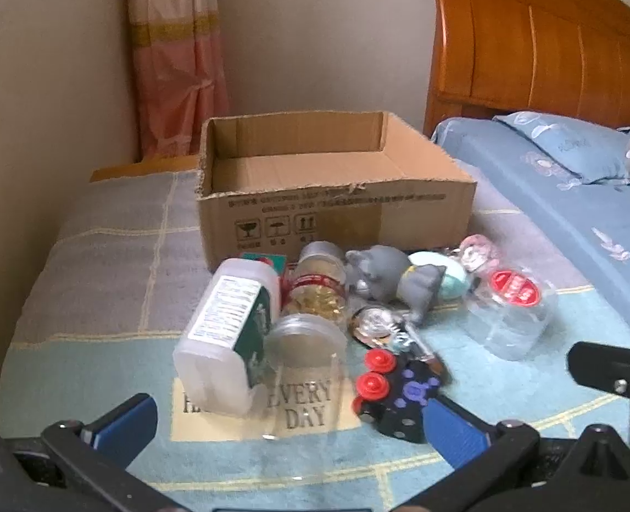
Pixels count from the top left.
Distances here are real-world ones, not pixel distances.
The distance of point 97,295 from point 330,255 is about 20.3 centimeters.
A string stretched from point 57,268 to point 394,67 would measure 128.4 centimeters.
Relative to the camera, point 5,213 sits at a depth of 36.6 centimeters.
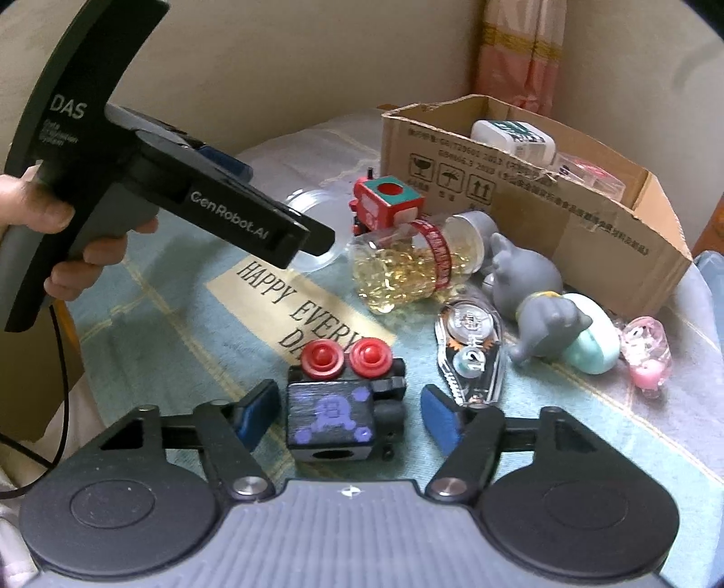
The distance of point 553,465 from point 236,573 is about 6.3 centimeters.
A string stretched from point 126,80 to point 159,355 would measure 29.7 centimeters.
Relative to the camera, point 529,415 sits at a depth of 15.5 centimeters.
